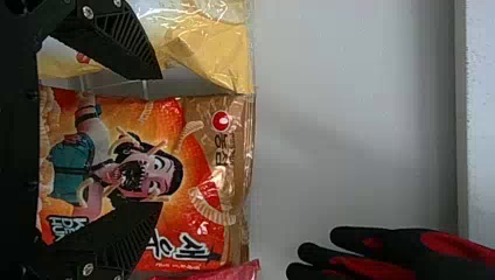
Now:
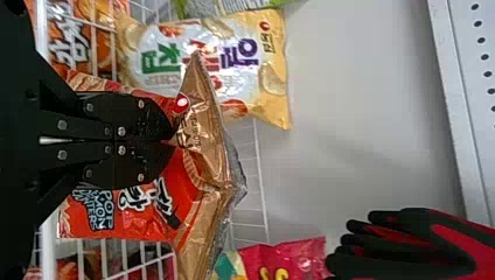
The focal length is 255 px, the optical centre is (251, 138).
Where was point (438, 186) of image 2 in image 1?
[421, 182]
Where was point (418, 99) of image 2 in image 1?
[409, 52]
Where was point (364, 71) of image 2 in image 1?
out of view
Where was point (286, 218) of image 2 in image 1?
hidden
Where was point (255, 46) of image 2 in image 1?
out of view
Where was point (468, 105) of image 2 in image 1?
out of view
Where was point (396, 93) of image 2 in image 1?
[377, 40]
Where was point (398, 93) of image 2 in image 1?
[380, 40]
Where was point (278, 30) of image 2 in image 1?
out of view
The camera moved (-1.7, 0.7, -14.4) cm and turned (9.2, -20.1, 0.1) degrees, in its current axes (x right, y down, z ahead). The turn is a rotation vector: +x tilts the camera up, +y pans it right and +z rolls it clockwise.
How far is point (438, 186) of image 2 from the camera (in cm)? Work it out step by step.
In image 1: (421, 182)
Lens distortion: small
With the camera's turn undone = (421, 182) rotated by (-9.2, 20.1, -0.1) degrees = (617, 255)
Parallax in x = 617 − 438 = 179 px
Pixels from centre = 617 − 251 = 366 px
Depth = (focal length × move right − pixels from centre × move ahead) ÷ parallax = (255 × (-1.7) − 366 × (-14.4)) ÷ 179 = (-433.5 − (-5270.4)) ÷ 179 = 4836.9 ÷ 179 = 27.0 cm
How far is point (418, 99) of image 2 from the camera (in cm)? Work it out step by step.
In image 1: (409, 52)
Lens distortion: small
With the camera's turn undone = (409, 52) rotated by (-9.2, 20.1, -0.1) degrees = (561, 73)
Parallax in x = 561 − 418 = 143 px
Pixels from centre = 561 − 251 = 310 px
Depth = (focal length × move right − pixels from centre × move ahead) ÷ parallax = (255 × (-1.7) − 310 × (-14.4)) ÷ 143 = (-433.5 − (-4464)) ÷ 143 = 4030.5 ÷ 143 = 28.2 cm
